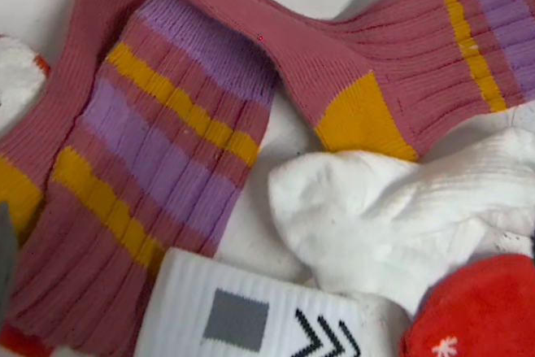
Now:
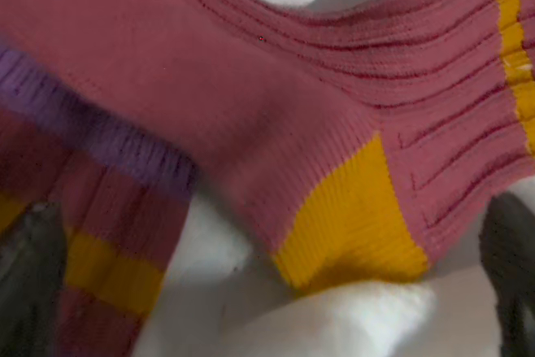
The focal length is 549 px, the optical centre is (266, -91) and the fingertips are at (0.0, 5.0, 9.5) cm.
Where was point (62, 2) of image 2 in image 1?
out of view
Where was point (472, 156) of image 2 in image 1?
[442, 96]
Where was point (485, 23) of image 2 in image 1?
[440, 19]
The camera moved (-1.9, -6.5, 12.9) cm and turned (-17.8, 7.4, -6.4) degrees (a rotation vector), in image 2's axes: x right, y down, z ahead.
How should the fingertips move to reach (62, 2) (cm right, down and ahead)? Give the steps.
In image 1: out of view, so can't triangulate
Estimated depth ≈ 10.5 cm
Right of the camera = (x − centre x) × depth ÷ focal length = (62 − 266) × 10.5 ÷ 549 = -3.9 cm
Down from the camera = (y − centre y) × depth ÷ focal length = (2 − (-91)) × 10.5 ÷ 549 = 1.8 cm
From the fingertips = (right, down, depth) − fingertips = (-3.9, 1.8, 10.5) − (0.0, 5.0, 9.5) = (-3.9, -3.2, 1.0) cm
Would the fingertips close on that exact spot? no
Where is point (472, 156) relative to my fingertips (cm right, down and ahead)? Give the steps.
In image 1: (442, 96)
Lens distortion: small
Corrected for the turn = (442, 96) rotated by (17.8, -7.4, 6.4) degrees = (348, -71)
Disparity in y = -71 − 156 = -227 px
Pixels from centre = -71 − (-91) = 20 px
Depth = (focal length × move down − pixels from centre × move ahead) ÷ disparity = (549 × (-6.5) − 20 × 12.9) ÷ (-227) = (-3568.5 − 258) ÷ (-227) = -3826.5 ÷ (-227) = 16.9 cm
Right of the camera ≈ 6.4 cm
Down from the camera ≈ 7.1 cm
From the fingertips = (right, down, depth) − fingertips = (6.4, 7.1, 16.9) − (0.0, 5.0, 9.5) = (6.4, 2.1, 7.4) cm
Would the fingertips close on that exact spot? no
